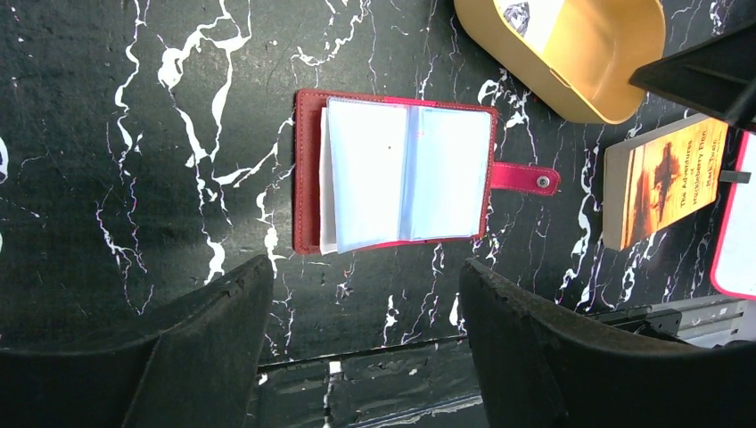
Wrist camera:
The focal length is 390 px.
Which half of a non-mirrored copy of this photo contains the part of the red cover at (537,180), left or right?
Right.

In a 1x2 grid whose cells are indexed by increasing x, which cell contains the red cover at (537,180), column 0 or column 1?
Column 1.

